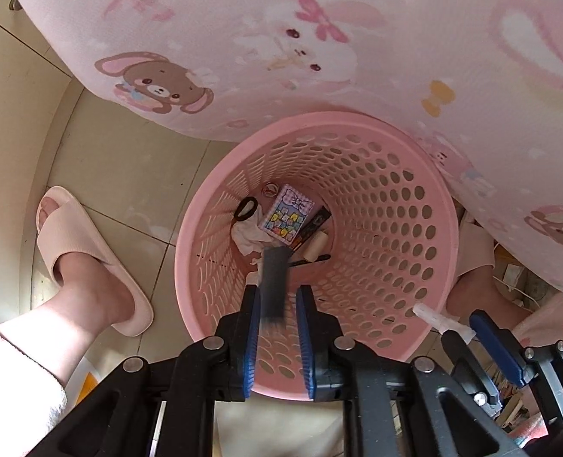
How do the pink bear-print mattress at pixel [321, 24] and the pink slipper at pixel [69, 233] compare, which is closer to the camera?
Answer: The pink bear-print mattress
How do the checkered card at pixel [287, 217] and the pink perforated basket at pixel [398, 204] compare, which is closer to the camera?
Answer: The pink perforated basket
How do the point at [204, 89] and the point at [135, 52] compare, which is closer to the camera?
Answer: The point at [135, 52]
How do the point at [241, 202] and the point at [456, 169] compare, which is closer to the camera?
Answer: The point at [456, 169]
How do the point at [141, 298] and the point at [308, 55] compare, which is closer to the camera?
Answer: The point at [308, 55]
Taking 13cm as the threshold, is the point at [373, 331] beyond it from the camera? Yes or no?
Answer: Yes
